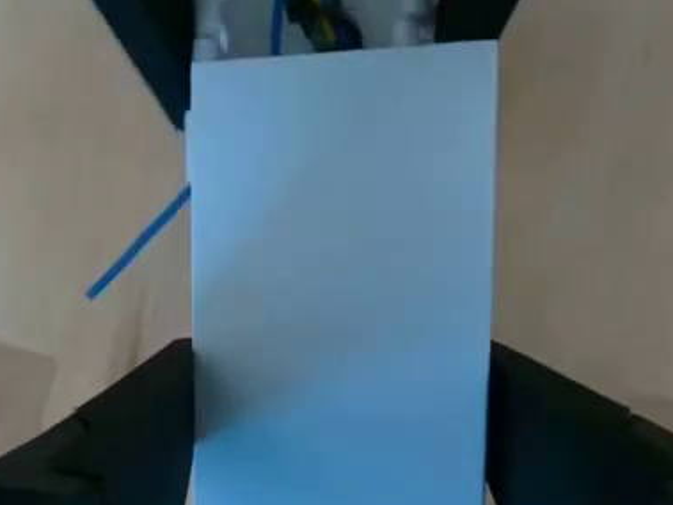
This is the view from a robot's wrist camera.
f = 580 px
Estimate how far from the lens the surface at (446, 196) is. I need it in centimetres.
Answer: Depth: 8.7 centimetres.
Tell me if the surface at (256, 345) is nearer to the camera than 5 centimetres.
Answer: No.
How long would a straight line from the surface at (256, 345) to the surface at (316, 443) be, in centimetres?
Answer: Approximately 1.7 centimetres.
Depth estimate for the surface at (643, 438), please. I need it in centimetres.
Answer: Estimated at 7.1 centimetres.
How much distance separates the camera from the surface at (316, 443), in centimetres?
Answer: That's 8.7 centimetres.
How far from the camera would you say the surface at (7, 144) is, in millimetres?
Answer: The depth is 157 millimetres.
